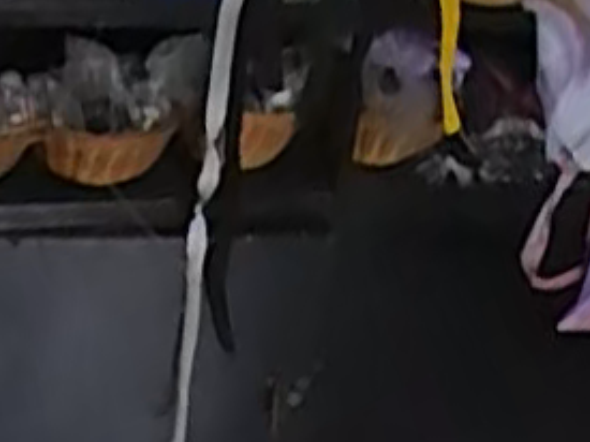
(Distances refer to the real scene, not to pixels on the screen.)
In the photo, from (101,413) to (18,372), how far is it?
0.423 feet

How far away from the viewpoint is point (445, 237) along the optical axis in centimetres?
175.4

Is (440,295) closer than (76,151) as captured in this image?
No

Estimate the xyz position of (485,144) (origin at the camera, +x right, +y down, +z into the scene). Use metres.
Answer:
(0.246, -0.099, 1.719)

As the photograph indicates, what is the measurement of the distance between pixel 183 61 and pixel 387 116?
27.8 cm

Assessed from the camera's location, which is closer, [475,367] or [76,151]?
[76,151]

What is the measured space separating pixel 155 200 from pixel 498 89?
46.0cm

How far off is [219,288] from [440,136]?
1.127 feet

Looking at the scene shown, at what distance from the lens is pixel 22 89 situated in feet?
4.959

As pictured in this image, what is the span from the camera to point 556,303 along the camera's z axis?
5.916ft

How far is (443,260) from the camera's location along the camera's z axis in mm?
1768

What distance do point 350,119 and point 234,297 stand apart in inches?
10.87

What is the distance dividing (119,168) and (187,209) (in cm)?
9.7

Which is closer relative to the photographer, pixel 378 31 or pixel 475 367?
pixel 378 31

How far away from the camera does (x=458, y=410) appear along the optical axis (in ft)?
6.118

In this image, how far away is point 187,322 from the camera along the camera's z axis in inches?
67.12

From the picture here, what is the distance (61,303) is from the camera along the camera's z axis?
5.428 ft

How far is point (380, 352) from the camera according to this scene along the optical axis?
1.802m

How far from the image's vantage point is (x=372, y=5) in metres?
1.546

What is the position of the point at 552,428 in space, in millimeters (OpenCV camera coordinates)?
(375, 302, 1953)

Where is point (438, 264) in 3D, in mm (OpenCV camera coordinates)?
(191, 58, 1770)
